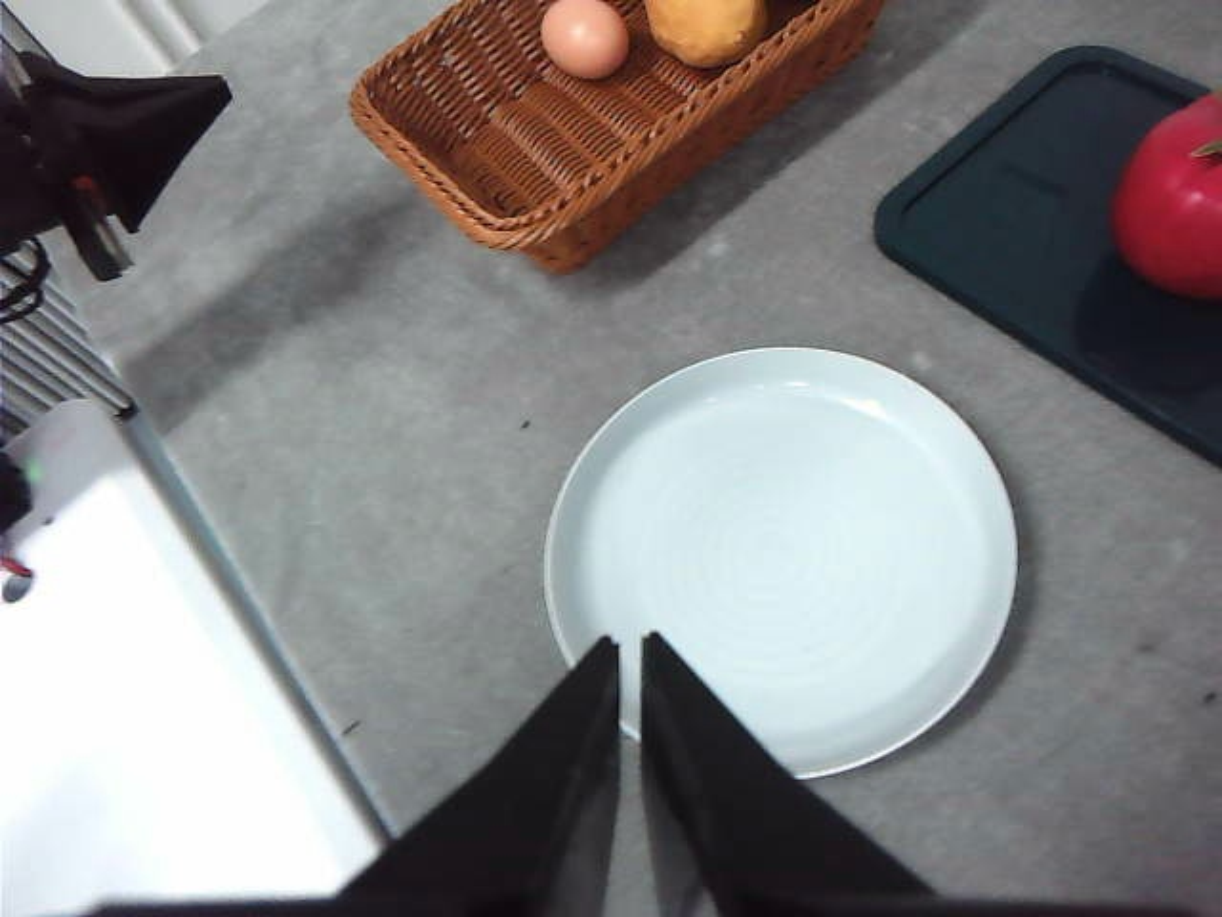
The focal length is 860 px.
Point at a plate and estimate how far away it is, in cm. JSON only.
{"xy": [787, 511], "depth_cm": 36.5}
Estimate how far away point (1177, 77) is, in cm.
41.9
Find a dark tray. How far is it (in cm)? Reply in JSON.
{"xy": [999, 220], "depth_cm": 40.7}
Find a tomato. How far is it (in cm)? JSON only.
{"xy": [1169, 195], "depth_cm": 32.5}
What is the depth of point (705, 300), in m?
0.433
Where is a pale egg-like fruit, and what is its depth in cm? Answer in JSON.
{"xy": [583, 33], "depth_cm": 49.5}
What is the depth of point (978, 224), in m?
0.409
